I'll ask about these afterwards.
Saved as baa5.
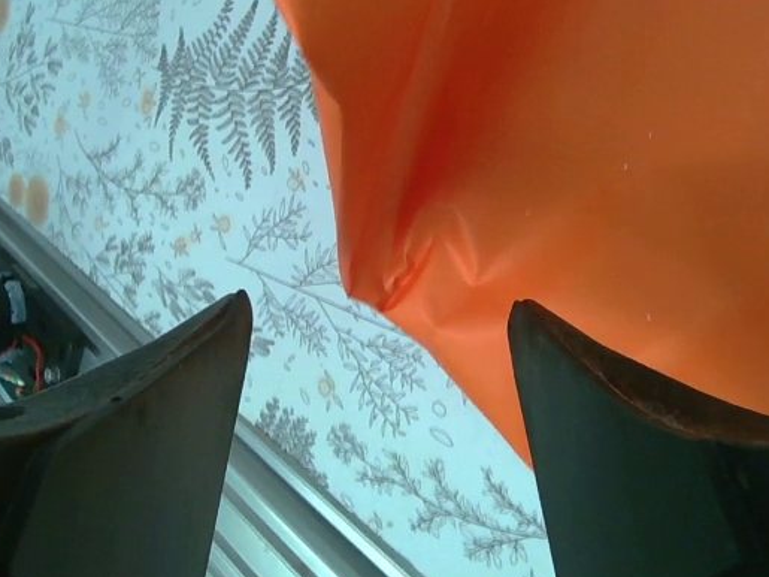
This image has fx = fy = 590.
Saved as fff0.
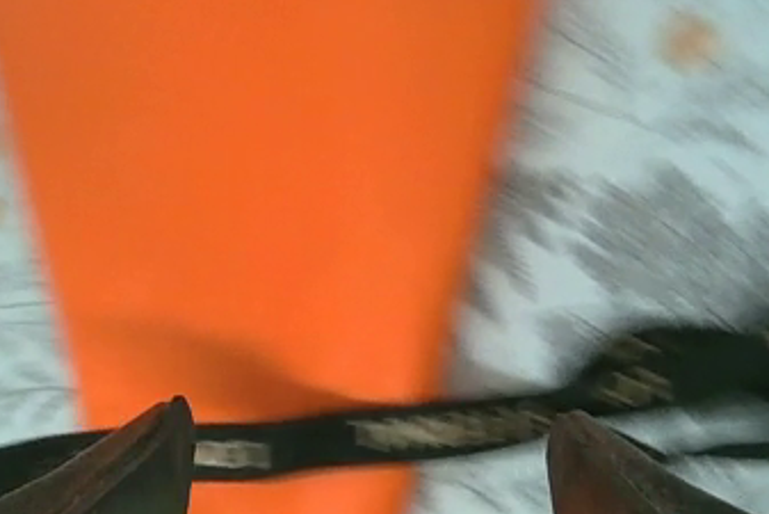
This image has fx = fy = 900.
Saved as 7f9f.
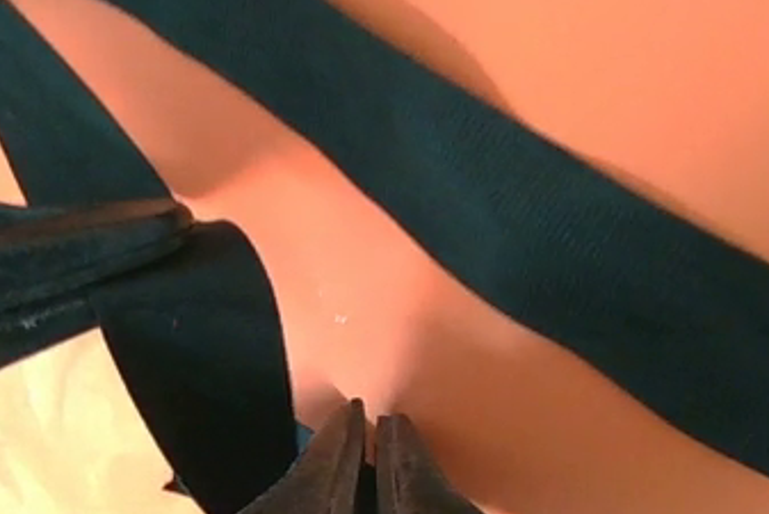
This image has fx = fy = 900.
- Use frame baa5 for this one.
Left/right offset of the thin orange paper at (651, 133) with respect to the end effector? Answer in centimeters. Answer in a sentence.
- The off-center distance of the thin orange paper at (651, 133) from the gripper centerline is 8.6 centimeters right.
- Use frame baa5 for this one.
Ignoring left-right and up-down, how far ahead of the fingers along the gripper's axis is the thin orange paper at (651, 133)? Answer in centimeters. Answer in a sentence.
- The thin orange paper at (651, 133) lies ahead of the gripper tips, along the gripper axis, by 6.3 centimeters.
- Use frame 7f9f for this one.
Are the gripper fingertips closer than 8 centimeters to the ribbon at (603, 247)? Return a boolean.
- true
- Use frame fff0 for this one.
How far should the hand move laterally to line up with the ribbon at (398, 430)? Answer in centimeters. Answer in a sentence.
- The sideways correction needed to align the end effector with the ribbon at (398, 430) is 0.9 centimeters right.
